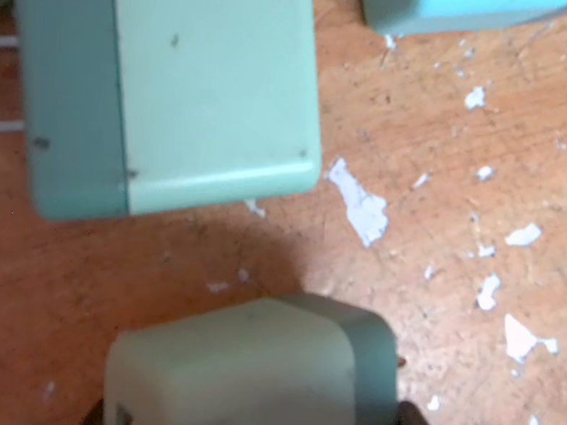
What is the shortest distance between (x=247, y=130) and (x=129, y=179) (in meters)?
0.02

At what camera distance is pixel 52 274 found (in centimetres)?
9.4

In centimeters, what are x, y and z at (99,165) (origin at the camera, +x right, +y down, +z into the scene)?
(-2.7, -0.7, 7.0)

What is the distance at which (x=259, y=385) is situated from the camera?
73mm

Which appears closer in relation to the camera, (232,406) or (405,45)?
(232,406)

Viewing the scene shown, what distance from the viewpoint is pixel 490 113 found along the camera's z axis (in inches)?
4.67

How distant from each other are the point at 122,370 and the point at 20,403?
0.04 meters

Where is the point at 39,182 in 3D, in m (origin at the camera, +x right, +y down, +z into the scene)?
(-0.035, -0.004, 0.067)

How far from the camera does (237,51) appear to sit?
74mm

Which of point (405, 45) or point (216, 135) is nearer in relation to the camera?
point (216, 135)

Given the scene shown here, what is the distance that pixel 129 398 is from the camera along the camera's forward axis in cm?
7.4

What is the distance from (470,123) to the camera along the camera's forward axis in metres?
0.12

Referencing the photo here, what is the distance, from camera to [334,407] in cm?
8.0

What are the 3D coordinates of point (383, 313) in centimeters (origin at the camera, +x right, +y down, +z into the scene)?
(2.2, 2.0, 11.6)

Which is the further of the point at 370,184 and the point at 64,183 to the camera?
the point at 370,184

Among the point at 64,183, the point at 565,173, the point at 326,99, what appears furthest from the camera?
the point at 565,173

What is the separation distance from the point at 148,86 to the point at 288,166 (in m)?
0.03

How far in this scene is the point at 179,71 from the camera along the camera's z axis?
0.07 meters

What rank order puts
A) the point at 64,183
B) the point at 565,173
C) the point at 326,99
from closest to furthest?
1. the point at 64,183
2. the point at 326,99
3. the point at 565,173

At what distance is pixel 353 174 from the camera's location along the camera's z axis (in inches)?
4.33

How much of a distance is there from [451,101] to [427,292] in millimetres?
42

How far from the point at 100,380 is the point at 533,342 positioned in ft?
0.33

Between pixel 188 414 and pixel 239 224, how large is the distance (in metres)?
0.04
